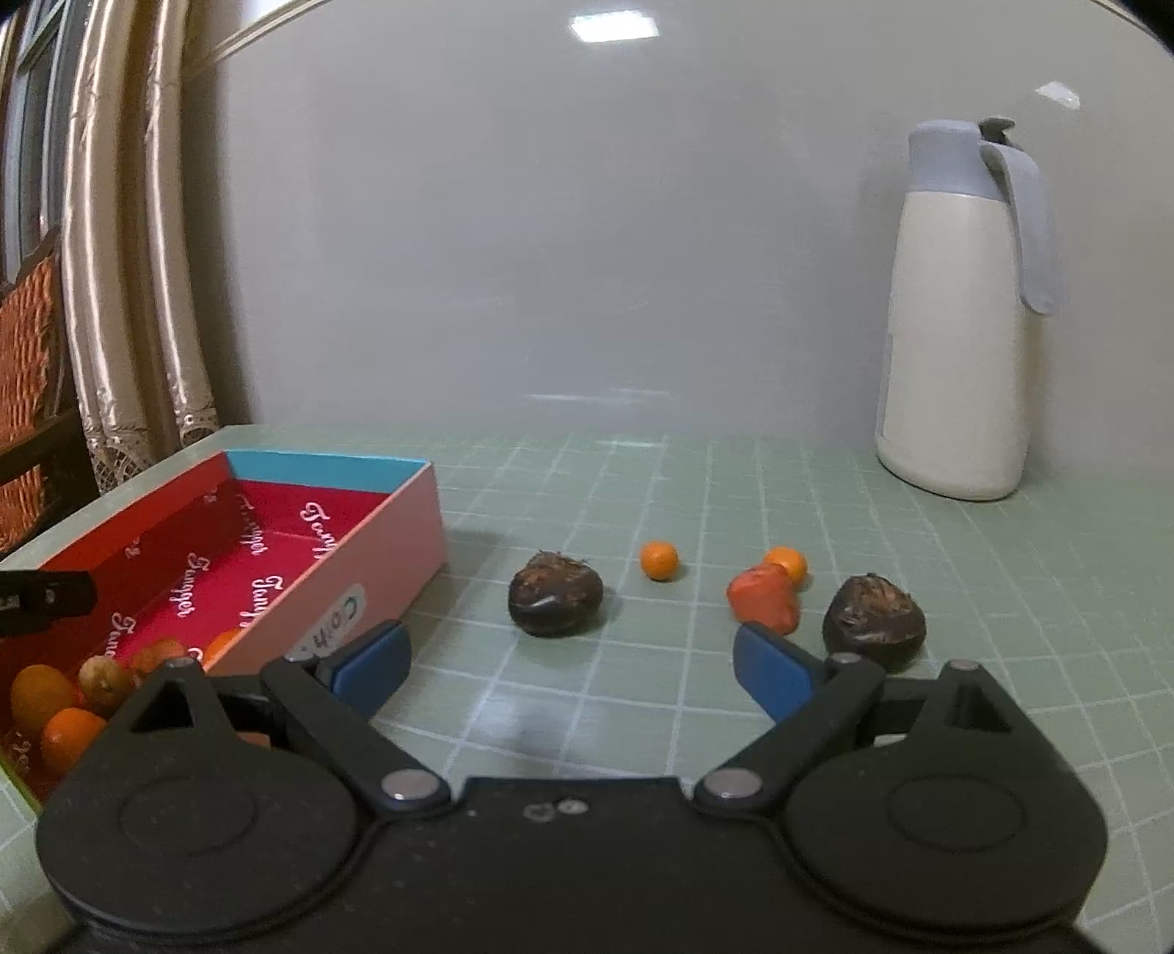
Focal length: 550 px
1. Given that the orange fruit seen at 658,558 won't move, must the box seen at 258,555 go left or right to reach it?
right
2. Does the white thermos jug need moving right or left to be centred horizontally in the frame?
left
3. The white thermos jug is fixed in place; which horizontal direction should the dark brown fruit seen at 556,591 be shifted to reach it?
right
